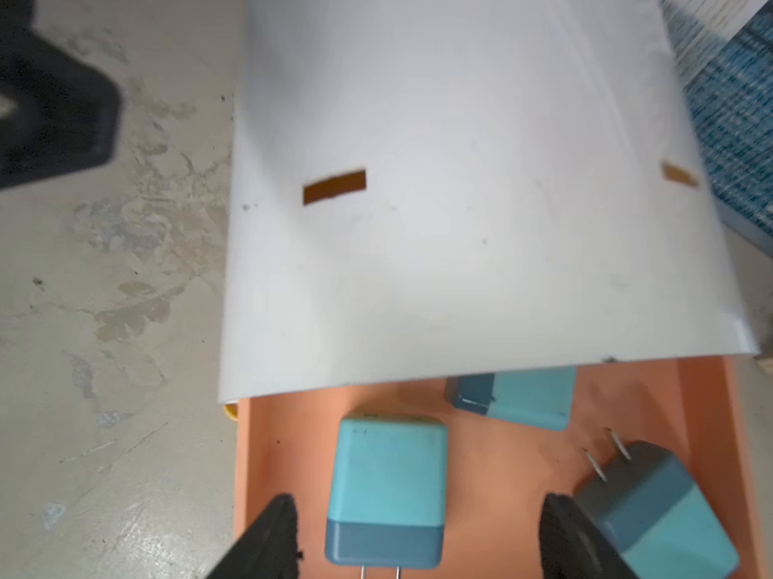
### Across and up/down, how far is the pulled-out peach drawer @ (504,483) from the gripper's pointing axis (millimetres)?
Right 33 mm, then down 59 mm.

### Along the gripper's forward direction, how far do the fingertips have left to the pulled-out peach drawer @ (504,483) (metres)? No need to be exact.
0.06 m.

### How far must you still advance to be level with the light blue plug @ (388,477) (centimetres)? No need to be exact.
4 cm.

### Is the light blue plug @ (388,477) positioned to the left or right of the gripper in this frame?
Left.

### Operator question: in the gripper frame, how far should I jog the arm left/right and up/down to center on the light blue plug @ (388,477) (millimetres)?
Left 13 mm, then down 35 mm.

